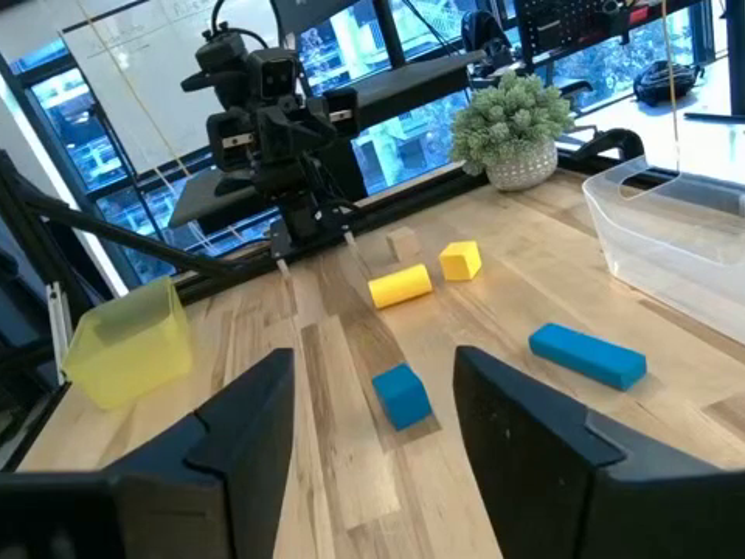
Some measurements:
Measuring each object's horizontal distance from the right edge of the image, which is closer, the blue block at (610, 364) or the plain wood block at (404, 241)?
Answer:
The blue block
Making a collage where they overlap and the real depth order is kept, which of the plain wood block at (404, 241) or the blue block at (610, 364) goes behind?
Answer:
The plain wood block
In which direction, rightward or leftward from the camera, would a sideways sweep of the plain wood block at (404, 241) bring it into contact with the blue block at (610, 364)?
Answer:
Rightward
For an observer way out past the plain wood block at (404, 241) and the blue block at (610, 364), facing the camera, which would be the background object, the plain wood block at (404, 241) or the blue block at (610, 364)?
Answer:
The blue block
